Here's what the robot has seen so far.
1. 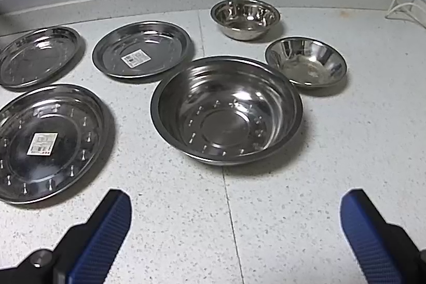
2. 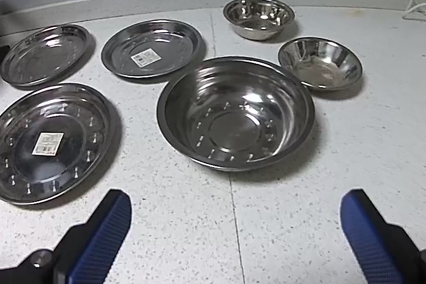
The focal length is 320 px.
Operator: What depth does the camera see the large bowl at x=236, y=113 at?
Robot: 42.8 centimetres.
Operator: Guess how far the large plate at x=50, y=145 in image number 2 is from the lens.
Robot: 37.9 centimetres.
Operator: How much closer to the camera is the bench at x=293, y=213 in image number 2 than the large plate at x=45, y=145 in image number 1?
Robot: 5.5 centimetres.
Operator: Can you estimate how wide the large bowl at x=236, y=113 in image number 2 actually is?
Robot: 18.7 centimetres.
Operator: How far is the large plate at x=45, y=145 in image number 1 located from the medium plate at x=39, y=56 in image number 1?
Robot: 24.2 centimetres.
